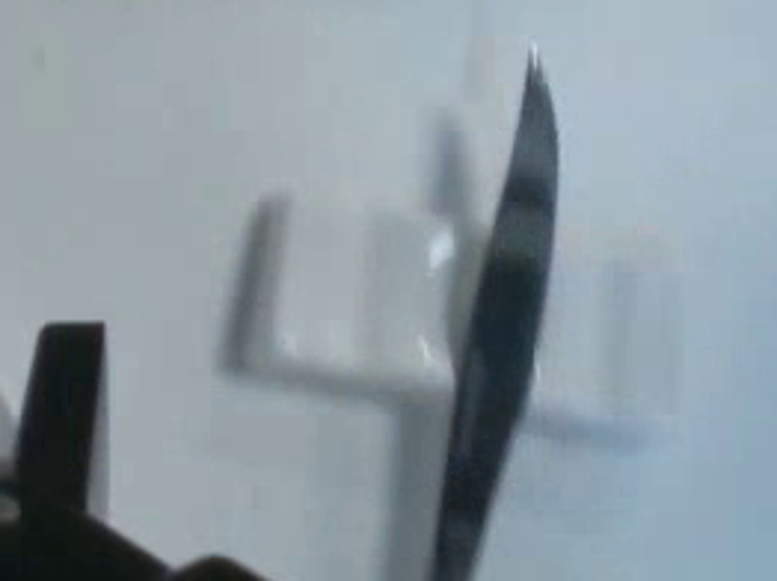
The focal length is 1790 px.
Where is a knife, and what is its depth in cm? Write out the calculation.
Position in the image: (508, 303)
Edge pixels: (458, 360), (531, 372)
Size in pixels = √((531 − 458)² + (372 − 360)²) = 74 px
Real size ≈ 1.8 cm
Distance from the camera = focal length × real size / size in pixels = 1790 × 1.8 / 74 = 43.5 cm
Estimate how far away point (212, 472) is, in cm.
42.3
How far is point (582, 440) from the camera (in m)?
0.44
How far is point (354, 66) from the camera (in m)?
0.45
